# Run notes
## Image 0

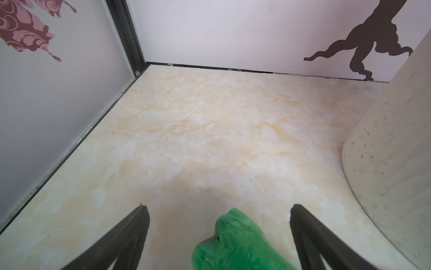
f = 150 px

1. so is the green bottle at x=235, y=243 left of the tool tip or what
nope
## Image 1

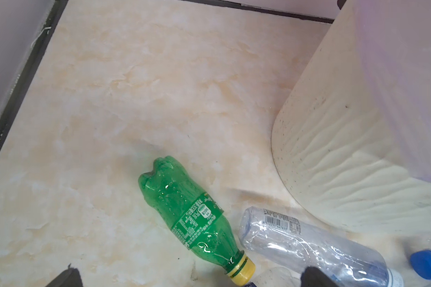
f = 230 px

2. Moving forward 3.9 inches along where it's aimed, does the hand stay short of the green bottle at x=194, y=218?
yep
